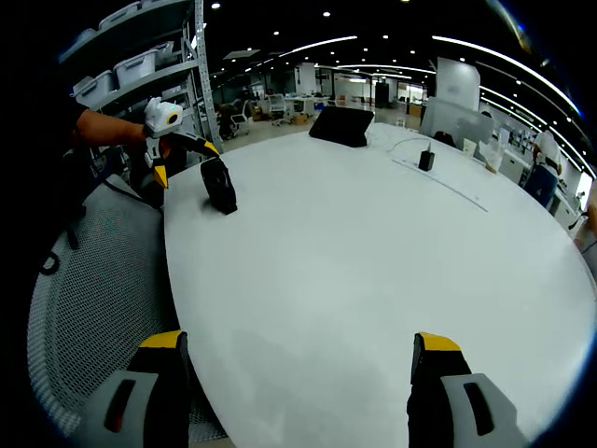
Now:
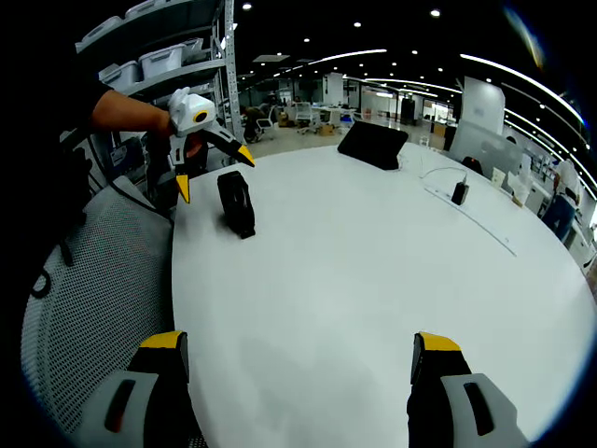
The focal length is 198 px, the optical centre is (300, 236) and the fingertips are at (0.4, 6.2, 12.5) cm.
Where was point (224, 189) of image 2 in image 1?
[206, 173]
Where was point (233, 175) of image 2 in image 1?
[214, 160]
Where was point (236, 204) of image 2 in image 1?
[219, 185]
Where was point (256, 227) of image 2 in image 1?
[238, 204]
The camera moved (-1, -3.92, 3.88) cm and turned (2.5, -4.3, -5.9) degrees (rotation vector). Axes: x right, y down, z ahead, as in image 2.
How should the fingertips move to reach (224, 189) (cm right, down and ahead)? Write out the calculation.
Match in image 1: (206, 173)
Lens distortion: too large to triangulate
Estimated depth ≈ 29.9 cm
Right of the camera ≈ -12.5 cm
Down from the camera ≈ -7.8 cm
Offset = (right, down, depth) − fingertips = (-12.5, -7.8, 29.9) − (0.4, 6.2, 12.5) = (-12.9, -14.0, 17.4) cm
Between the fingers? no
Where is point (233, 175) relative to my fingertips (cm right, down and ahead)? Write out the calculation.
Match in image 1: (214, 160)
Lens distortion: too large to triangulate
Estimated depth ≈ 30.3 cm
Right of the camera ≈ -11.1 cm
Down from the camera ≈ -10.2 cm
Offset = (right, down, depth) − fingertips = (-11.1, -10.2, 30.3) − (0.4, 6.2, 12.5) = (-11.5, -16.4, 17.8) cm
Between the fingers? no
